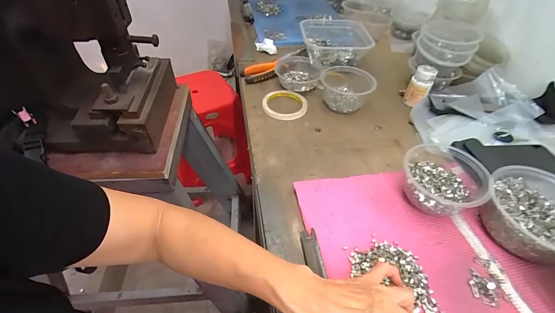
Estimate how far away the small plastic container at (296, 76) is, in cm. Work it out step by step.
Opposite edges: (274, 69), (323, 69)
Actual size ≈ 11.6 cm
Size in pixels = 323 - 274 = 49 px
Focal length ≈ 270 px
Depth = focal length * actual size / size in pixels = 270 * 11.6 / 49 = 63.9 cm
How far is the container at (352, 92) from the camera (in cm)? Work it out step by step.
Opposite edges: (321, 82), (376, 82)
Actual size ≈ 12.5 cm
Size in pixels = 376 - 321 = 55 px
Depth = focal length * actual size / size in pixels = 270 * 12.5 / 55 = 61.4 cm
